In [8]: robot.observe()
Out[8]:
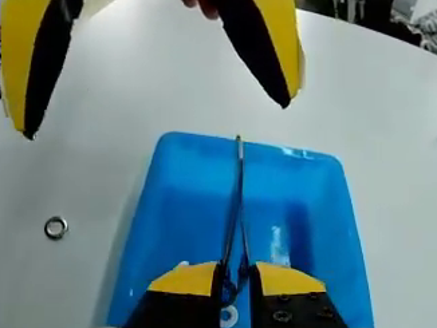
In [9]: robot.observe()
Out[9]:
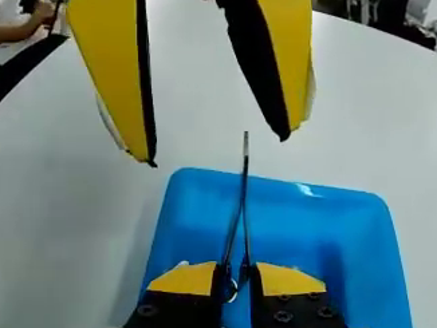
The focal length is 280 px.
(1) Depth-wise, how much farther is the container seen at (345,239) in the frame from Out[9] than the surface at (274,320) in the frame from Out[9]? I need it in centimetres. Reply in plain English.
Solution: That's about 9.2 cm.
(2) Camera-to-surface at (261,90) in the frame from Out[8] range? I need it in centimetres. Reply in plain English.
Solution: About 32.5 cm.
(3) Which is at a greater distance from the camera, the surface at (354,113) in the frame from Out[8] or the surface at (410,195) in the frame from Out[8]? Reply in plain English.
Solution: My answer is the surface at (354,113) in the frame from Out[8].
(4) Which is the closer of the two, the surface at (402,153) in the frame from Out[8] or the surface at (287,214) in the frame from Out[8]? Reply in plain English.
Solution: The surface at (287,214) in the frame from Out[8] sits closer.
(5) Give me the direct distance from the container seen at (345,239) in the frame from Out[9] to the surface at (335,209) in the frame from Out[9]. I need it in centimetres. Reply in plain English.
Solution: ~2.7 cm
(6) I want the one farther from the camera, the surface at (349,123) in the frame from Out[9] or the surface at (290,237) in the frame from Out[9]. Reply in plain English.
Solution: The surface at (349,123) in the frame from Out[9] is more distant.
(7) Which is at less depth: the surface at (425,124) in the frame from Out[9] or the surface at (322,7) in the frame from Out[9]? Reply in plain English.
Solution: Looks like the surface at (425,124) in the frame from Out[9].
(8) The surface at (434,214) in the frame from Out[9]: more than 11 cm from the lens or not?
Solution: Yes
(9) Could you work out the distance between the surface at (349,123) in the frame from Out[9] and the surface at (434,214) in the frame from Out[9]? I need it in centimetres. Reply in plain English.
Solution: Around 13.3 cm, point to point.
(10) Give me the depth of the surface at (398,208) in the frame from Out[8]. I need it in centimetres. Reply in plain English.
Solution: Roughly 22.5 cm from the viewpoint.
